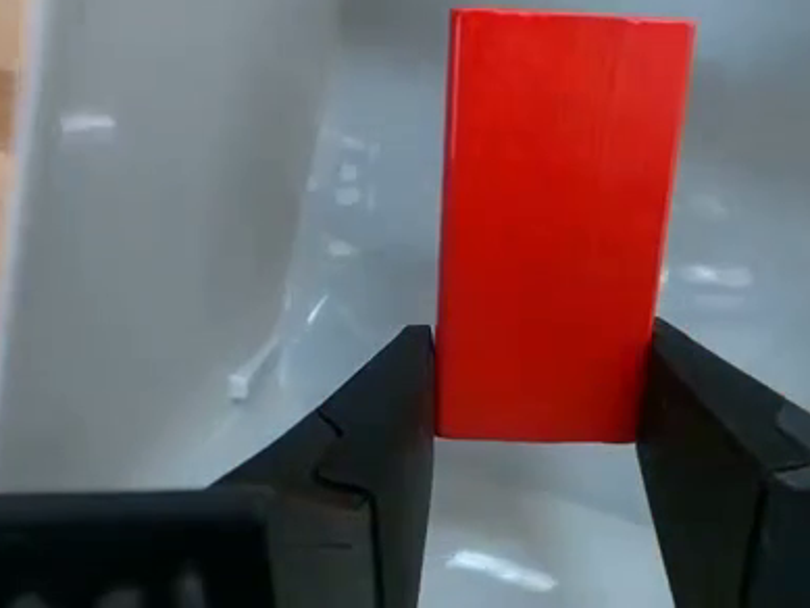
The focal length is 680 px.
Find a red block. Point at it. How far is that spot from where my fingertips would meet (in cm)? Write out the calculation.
Where the fingertips would meet: pixel (529, 349), depth ≈ 10.9 cm
Red block: pixel (561, 213), depth ≈ 9.1 cm
Ahead = object depth - fingertip depth = 9.1 - 10.9 = -1.8 cm
Right of the fingertips ≈ 0.3 cm
Down from the fingertips ≈ -2.1 cm
Total distance = sqrt(ahead^2 + right^2 + down^2) = sqrt((-1.8)^2 + 0.3^2 + (-2.1)^2) = 2.8 cm
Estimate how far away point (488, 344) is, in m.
0.095
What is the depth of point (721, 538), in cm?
6.7
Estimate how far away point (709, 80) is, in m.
0.135
